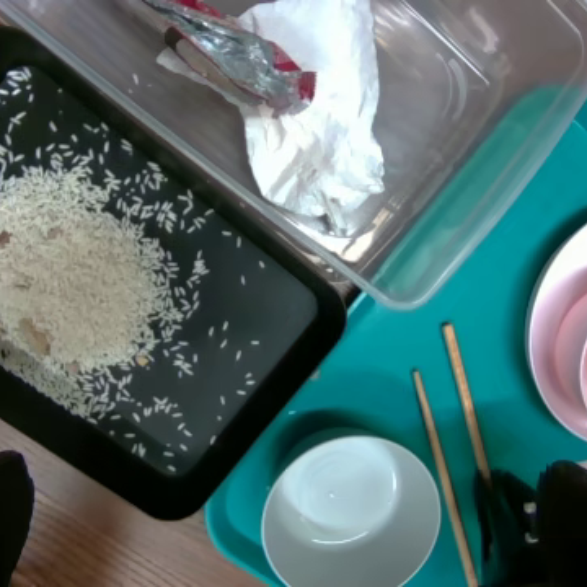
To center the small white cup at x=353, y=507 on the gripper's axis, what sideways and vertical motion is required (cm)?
4.9 centimetres to the right and 23.9 centimetres down

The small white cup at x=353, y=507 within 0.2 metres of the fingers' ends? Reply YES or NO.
NO

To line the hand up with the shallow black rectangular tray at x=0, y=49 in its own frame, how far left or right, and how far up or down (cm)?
17.2 centimetres to the left and 6.6 centimetres up

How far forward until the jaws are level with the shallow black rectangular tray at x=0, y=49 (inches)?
10.9 inches

